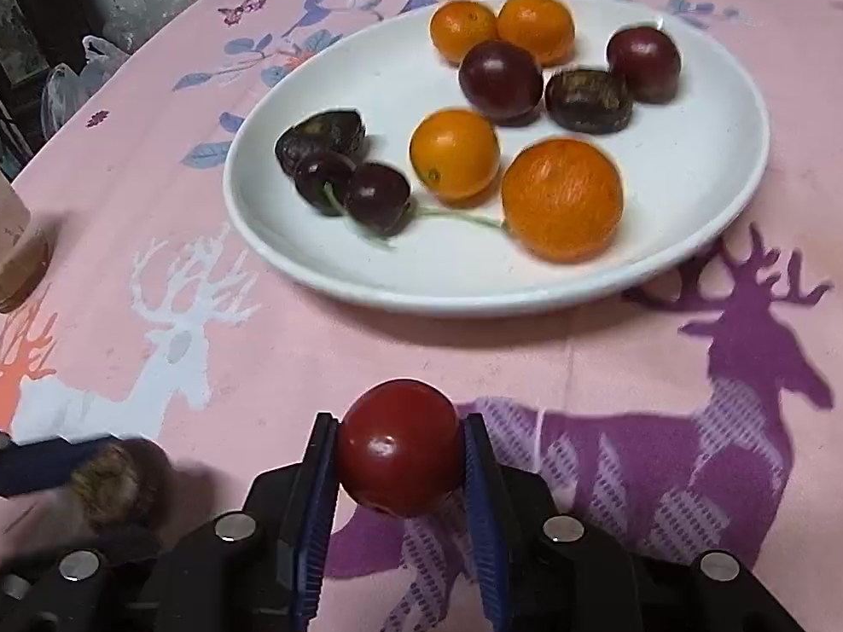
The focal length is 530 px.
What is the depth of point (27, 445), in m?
0.146
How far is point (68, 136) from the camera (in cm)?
41.8
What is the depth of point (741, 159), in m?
0.169
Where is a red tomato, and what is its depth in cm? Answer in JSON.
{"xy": [399, 445], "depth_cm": 11.1}
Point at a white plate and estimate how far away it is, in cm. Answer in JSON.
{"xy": [694, 156], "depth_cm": 20.2}
